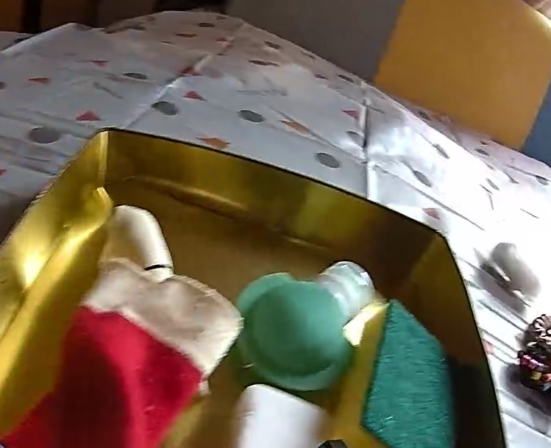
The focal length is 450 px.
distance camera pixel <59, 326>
About 223 millimetres.

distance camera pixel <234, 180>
About 332 millimetres.

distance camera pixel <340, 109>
About 621 millimetres.

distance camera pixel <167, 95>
About 490 millimetres.

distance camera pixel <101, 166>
About 311 millimetres.

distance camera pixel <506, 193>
About 725 millimetres.

